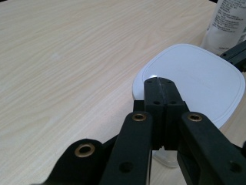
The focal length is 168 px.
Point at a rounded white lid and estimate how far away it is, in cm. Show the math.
Position in the image: (199, 82)
Endpoints: (139, 72), (243, 93)
Size in the image = sqrt((243 - 139)**2 + (93 - 72)**2) = 106 px
Real size ~ 7.4 cm
Distance from the camera = focal length * real size / size in the image = 168 * 7.4 / 106 = 11.7 cm
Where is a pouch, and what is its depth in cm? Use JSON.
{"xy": [234, 21], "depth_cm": 27.6}
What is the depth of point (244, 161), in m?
0.051
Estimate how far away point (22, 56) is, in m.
0.293
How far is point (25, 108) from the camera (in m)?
0.234
